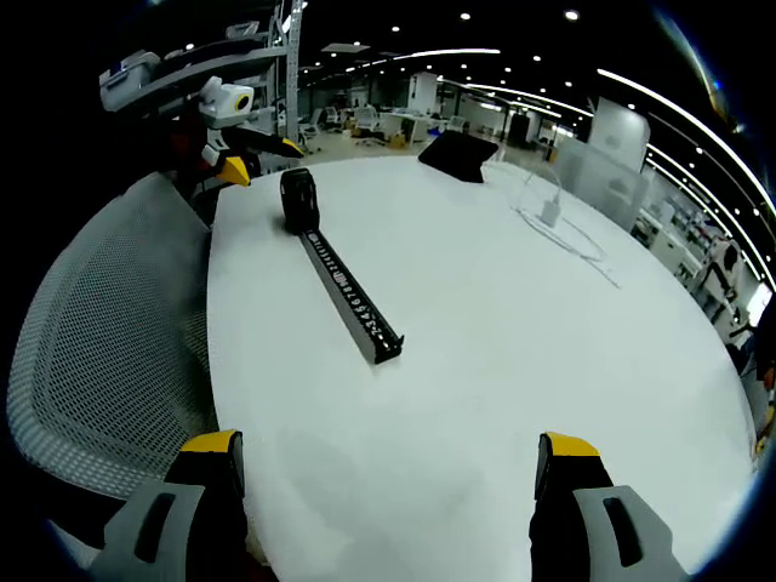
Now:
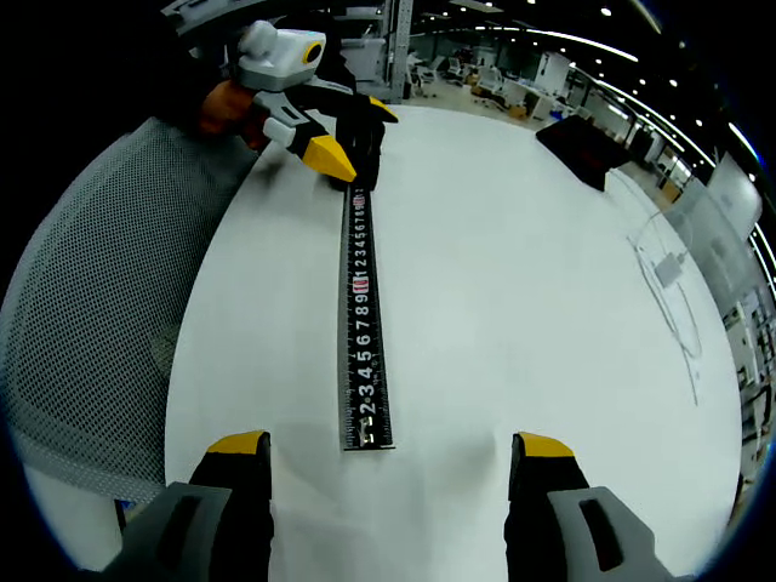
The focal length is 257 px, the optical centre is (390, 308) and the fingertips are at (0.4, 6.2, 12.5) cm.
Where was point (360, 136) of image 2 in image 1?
[287, 184]
